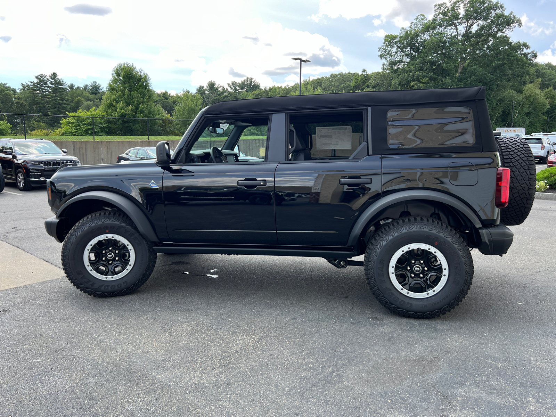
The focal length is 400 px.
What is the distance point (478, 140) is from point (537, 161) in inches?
1102

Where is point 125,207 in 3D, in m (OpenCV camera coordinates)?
(-1.45, 0.00, 3.78)

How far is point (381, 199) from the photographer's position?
3398mm

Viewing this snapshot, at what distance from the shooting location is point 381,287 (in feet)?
11.2

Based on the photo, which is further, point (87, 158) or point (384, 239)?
point (87, 158)

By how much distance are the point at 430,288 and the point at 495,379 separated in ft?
3.12

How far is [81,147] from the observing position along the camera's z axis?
78.8ft

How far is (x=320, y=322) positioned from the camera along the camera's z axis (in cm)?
337

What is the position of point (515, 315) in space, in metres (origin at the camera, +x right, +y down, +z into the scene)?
(2.09, 0.94, 3.50)

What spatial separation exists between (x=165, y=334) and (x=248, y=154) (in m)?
1.92

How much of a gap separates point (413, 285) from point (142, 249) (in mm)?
2521

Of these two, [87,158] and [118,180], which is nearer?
[118,180]

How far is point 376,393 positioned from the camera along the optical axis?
2.39m

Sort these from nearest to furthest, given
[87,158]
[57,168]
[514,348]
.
1. [514,348]
2. [57,168]
3. [87,158]

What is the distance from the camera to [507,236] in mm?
3262

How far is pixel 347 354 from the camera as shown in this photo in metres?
2.83

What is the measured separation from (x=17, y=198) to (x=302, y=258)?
10.3 metres

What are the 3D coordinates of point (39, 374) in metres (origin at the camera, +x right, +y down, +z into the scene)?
(-1.56, 1.08, 2.60)

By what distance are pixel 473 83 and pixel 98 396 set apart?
51382 millimetres

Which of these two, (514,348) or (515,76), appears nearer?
(514,348)

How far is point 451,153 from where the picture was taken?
3.33 meters

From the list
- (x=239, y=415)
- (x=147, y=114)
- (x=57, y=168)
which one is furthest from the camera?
(x=147, y=114)

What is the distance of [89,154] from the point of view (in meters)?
24.2
